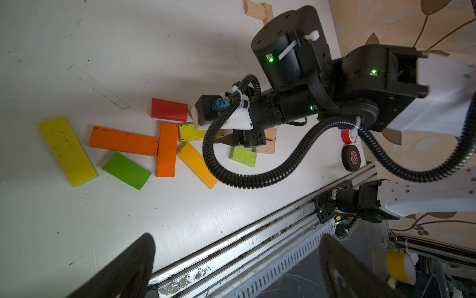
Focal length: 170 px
Sideways adjustment for the orange block located at column 108, row 139?
A) left 19.3 cm
B) right 19.3 cm
Answer: A
How far ahead along the tool axis is the orange block located at column 108, row 139 from the TCP?
A) 35.3 cm
B) 75.5 cm
C) 16.5 cm
Answer: C
The yellow plank located at column 58, row 133 is the target. How far do I shift sideways and vertically to align?
A) right 24.0 cm, then up 0.4 cm
B) left 24.0 cm, then up 0.4 cm
Answer: B
side-to-side offset of the green block located at column 119, row 167 from fingertips
A) left 17.7 cm
B) right 17.7 cm
Answer: A
find the forward offset of the green block located at column 119, row 167 from the fingertips along the tool axis
A) 14.9 cm
B) 30.0 cm
C) 121.9 cm
D) 60.5 cm
Answer: A
Would a 30 cm advance of the TCP along its approach vector fall short of the yellow plank located at column 58, row 133?
A) Yes
B) No
Answer: B
